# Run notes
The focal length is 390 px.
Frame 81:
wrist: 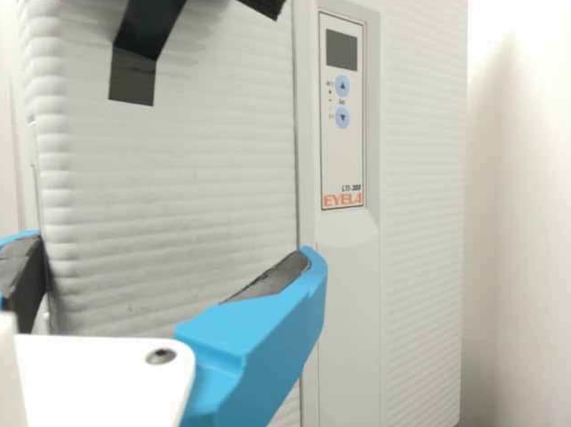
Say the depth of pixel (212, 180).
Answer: Roughly 11.3 centimetres from the viewpoint.
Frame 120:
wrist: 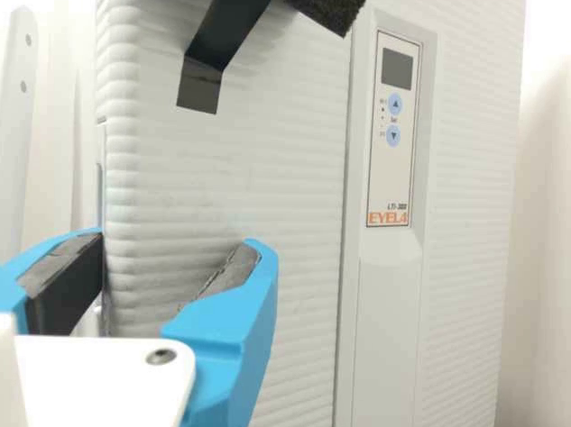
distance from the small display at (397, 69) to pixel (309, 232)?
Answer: Approximately 6.5 centimetres.
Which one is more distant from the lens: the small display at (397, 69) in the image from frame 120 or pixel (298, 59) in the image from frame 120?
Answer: I think the small display at (397, 69) in the image from frame 120.
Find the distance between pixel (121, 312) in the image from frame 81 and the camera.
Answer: Around 10.2 centimetres.
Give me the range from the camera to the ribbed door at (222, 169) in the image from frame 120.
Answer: Roughly 10.5 centimetres.
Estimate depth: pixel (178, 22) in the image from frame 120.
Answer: About 9.6 centimetres.
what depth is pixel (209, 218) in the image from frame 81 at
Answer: Maybe 11.4 centimetres.
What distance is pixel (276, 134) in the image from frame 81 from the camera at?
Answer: It's about 12.5 centimetres away.
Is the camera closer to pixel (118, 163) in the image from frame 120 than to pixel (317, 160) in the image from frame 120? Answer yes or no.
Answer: Yes
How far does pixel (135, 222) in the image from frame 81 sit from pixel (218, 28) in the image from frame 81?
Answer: Just about 5.9 centimetres.
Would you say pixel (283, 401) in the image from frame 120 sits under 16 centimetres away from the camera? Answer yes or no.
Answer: Yes
